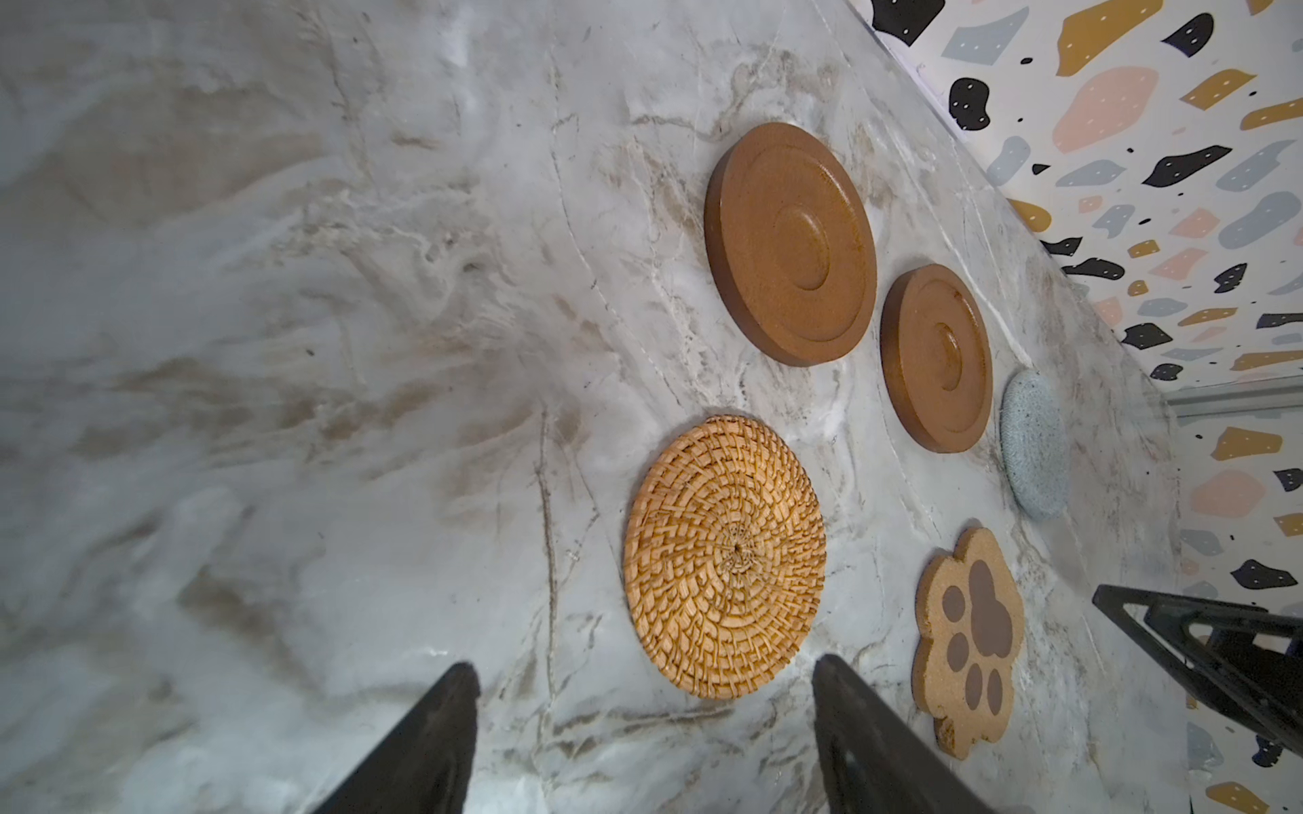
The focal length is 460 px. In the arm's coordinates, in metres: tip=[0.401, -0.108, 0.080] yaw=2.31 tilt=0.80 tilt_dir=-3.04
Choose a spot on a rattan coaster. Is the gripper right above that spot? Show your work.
Rattan coaster: pixel (726, 555)
Spot straight below the gripper: (539, 614)
Gap right in the picture ≈ 0.077 m
Gap up in the picture ≈ 0.014 m
Picture right, in the arm's axes = (cos(yaw), sin(yaw)) = (cos(2.31), sin(2.31)) = (-0.674, 0.739)
Picture up, in the arm's axes = (-sin(yaw), cos(yaw)) = (-0.739, -0.674)
Move = gap right × picture right + gap up × picture up = 0.077 × (-0.674, 0.739) + 0.014 × (-0.739, -0.674) = (-0.062, 0.047) m
Target = tip + move = (0.401, -0.108) + (-0.062, 0.047) = (0.339, -0.061) m
Length of the move = √((-0.062)² + 0.047²) = 0.078 m
Lined up (within 0.02 m)? 0.078 ≥ 0.02, so no
